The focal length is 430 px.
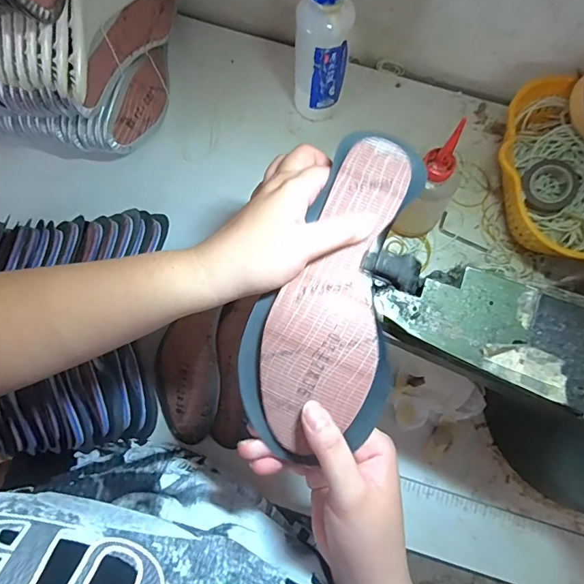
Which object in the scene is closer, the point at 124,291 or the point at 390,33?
the point at 124,291

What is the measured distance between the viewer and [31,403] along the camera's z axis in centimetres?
40.2

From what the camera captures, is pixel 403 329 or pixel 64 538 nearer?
pixel 64 538

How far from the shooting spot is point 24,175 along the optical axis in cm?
49.7

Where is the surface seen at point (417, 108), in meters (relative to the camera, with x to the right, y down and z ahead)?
(0.156, -0.229, 0.526)

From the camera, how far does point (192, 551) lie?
256 mm

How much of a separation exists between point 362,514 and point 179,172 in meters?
0.414

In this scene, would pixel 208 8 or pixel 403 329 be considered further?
pixel 208 8

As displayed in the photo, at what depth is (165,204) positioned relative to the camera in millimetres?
516

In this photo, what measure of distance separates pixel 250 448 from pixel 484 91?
1.628ft

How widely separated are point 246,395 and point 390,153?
204 millimetres

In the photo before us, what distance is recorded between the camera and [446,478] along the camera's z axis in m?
0.449

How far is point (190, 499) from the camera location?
0.348 metres

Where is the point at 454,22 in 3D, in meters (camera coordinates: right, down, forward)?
(0.174, -0.289, 0.451)

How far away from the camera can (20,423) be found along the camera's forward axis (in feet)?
1.337

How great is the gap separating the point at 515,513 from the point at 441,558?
0.089 meters

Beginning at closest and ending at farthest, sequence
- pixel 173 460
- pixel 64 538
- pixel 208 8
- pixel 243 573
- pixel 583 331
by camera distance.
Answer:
pixel 64 538, pixel 243 573, pixel 583 331, pixel 173 460, pixel 208 8

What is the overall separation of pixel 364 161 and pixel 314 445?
7.94 inches

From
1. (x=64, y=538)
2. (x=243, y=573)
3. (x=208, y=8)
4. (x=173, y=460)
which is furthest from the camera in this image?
(x=208, y=8)

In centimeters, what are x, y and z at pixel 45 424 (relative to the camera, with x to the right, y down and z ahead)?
(-23.3, 12.5, 41.4)

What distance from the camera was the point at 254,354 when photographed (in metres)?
0.296

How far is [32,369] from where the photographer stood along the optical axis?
0.292m

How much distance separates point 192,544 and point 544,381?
246 millimetres
